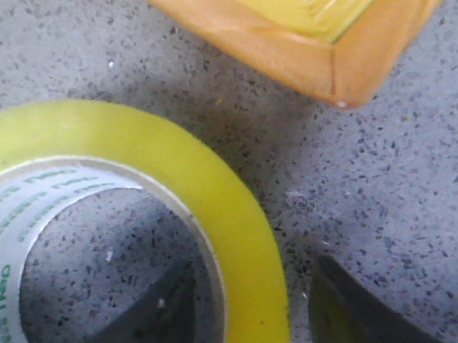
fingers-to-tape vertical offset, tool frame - up by 1.8 inches
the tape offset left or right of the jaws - left by 1.8 inches
